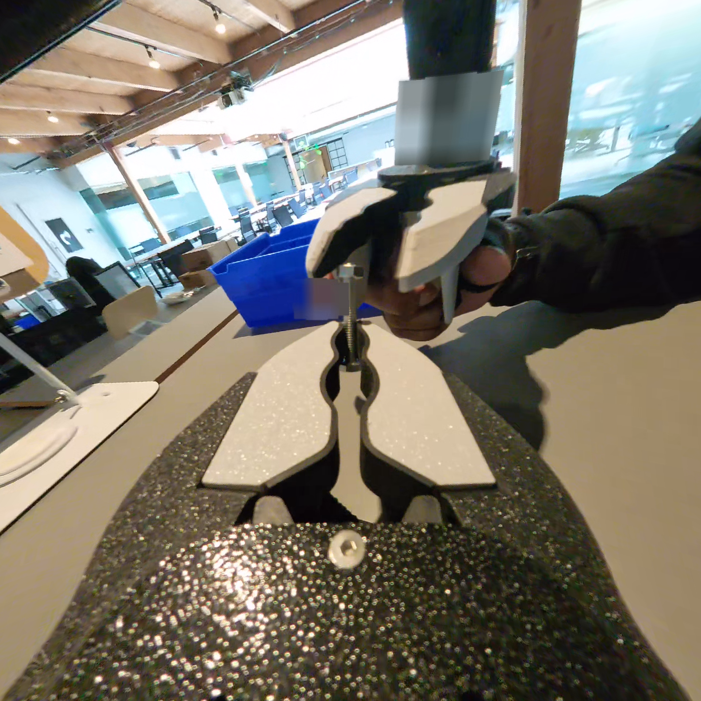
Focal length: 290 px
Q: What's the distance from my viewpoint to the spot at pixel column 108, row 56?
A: around 423.7 cm
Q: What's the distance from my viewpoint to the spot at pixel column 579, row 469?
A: around 16.8 cm
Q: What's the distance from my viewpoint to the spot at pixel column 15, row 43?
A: around 228.1 cm
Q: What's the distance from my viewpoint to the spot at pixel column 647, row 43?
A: around 288.1 cm
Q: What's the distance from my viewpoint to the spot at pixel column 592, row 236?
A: around 23.9 cm
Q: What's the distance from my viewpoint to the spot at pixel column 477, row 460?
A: around 7.0 cm
